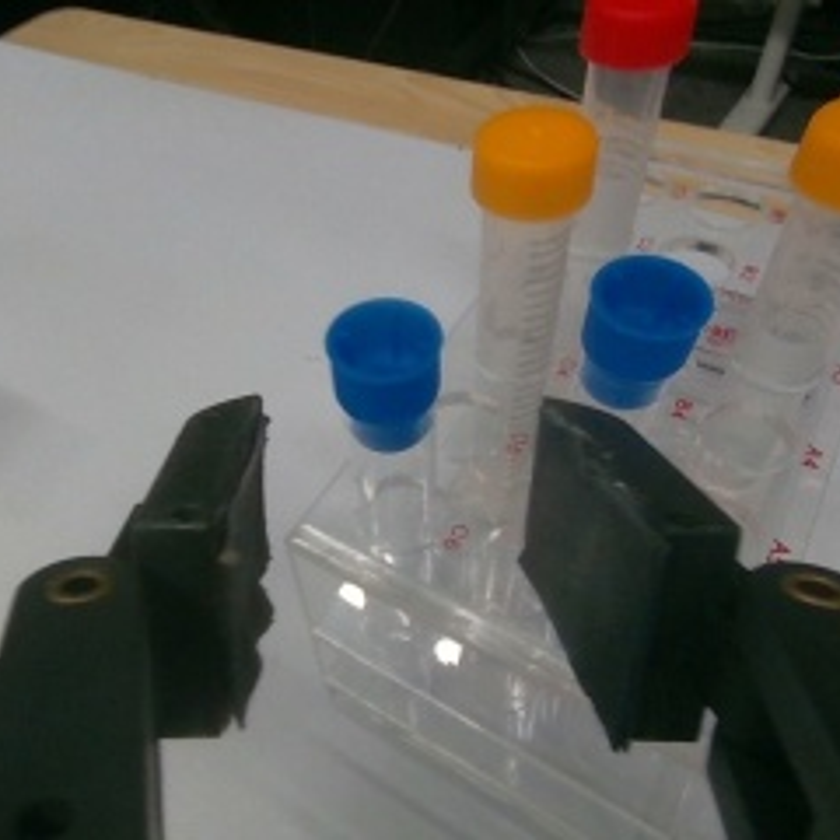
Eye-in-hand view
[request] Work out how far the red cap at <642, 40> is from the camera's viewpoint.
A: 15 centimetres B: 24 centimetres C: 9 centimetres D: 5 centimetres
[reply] A
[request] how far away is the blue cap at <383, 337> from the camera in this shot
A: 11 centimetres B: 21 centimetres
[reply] A
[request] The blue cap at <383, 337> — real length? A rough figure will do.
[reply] 2 centimetres.
